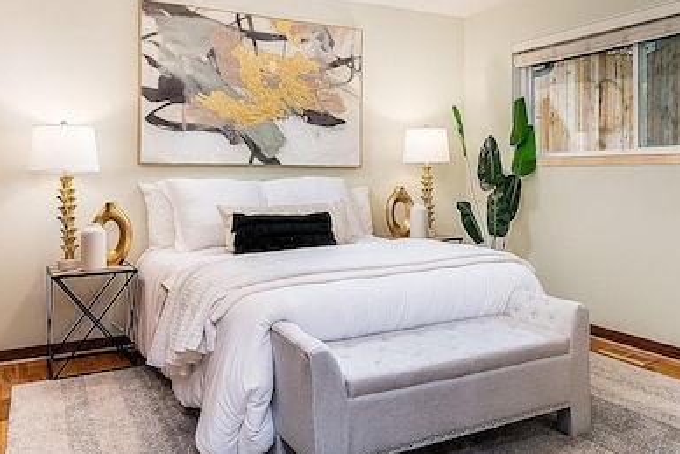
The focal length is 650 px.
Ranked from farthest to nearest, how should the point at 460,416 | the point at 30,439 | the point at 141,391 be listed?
1. the point at 141,391
2. the point at 30,439
3. the point at 460,416

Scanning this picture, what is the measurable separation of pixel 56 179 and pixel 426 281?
248 centimetres

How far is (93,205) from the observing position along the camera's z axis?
420cm

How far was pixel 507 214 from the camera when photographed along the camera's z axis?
471 centimetres

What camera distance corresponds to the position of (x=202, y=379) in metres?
2.88

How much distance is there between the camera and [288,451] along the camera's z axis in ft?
8.16

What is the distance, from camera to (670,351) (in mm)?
3704

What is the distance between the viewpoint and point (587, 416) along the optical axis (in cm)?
269

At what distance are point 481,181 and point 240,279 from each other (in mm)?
2651

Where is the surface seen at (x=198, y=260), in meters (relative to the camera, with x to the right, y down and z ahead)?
(-0.70, 0.16, 3.41)

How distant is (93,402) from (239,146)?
1.88 meters

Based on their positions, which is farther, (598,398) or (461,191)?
(461,191)

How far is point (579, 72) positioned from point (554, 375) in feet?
8.38

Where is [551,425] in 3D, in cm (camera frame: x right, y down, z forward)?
(91, 85, 278)

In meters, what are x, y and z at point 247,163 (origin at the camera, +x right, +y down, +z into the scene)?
(-0.63, -0.44, 4.56)

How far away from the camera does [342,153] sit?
15.9ft

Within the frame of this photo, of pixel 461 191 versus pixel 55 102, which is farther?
pixel 461 191

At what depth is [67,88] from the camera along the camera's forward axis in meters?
4.09

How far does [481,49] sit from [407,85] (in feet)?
2.27

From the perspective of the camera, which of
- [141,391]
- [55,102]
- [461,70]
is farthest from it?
[461,70]

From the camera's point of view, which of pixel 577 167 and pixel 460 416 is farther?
pixel 577 167

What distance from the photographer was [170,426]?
2975mm

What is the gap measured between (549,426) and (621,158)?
77.7 inches
